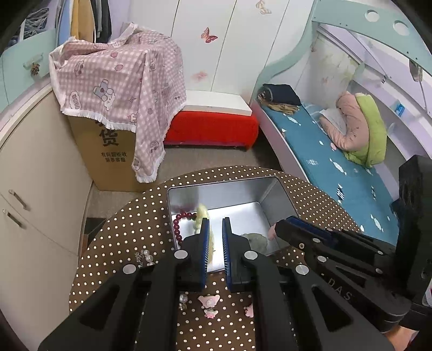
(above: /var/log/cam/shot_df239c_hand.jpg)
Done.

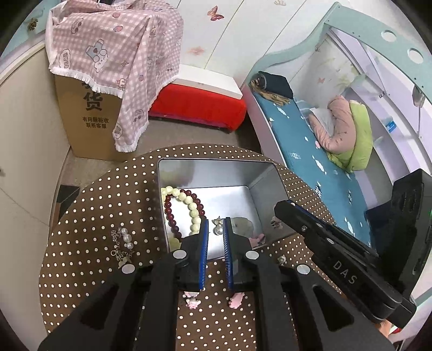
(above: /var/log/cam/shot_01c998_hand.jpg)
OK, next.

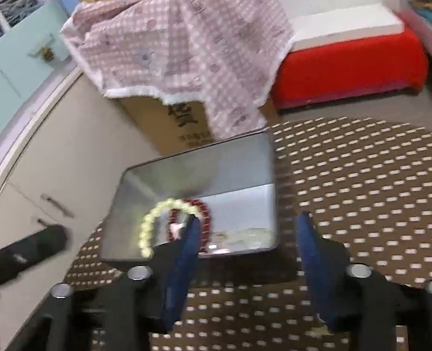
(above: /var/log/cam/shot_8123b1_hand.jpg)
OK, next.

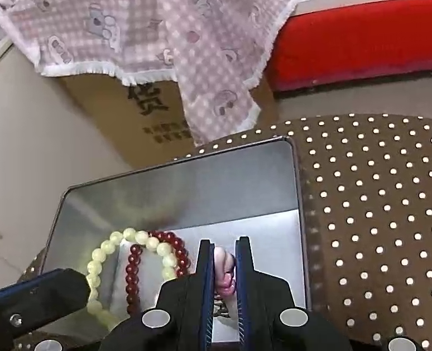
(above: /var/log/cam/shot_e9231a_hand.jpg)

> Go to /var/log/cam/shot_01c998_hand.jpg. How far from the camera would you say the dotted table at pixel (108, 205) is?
163 mm.
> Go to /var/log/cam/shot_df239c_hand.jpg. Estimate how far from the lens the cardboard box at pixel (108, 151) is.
730 mm.
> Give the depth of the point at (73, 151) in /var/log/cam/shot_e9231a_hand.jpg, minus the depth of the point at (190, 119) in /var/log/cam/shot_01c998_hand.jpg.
-284 mm.
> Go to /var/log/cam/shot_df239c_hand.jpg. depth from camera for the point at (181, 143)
1264 mm.
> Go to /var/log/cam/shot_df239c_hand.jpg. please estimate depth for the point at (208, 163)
1290 mm.
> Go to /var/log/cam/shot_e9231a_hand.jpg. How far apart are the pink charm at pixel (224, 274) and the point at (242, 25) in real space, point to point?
796 mm.
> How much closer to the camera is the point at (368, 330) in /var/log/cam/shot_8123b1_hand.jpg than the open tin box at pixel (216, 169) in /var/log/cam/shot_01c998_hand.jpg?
135 mm.
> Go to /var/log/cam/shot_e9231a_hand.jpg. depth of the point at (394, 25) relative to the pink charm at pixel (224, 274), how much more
798 mm.
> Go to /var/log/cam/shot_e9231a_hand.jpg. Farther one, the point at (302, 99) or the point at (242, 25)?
The point at (302, 99).
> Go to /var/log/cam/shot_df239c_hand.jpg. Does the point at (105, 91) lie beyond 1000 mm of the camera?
No.
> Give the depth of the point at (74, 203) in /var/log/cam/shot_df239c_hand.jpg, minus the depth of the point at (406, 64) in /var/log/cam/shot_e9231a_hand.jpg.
-383 mm.
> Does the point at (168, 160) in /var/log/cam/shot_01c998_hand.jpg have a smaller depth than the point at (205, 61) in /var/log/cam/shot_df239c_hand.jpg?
Yes.
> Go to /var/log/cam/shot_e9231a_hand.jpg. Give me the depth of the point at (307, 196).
215 mm.
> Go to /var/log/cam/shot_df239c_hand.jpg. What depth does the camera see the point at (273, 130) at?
1124 mm.
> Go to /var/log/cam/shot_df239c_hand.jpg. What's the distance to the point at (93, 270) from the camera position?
147 mm.
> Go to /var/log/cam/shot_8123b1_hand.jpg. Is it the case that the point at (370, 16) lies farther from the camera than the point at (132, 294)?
Yes.
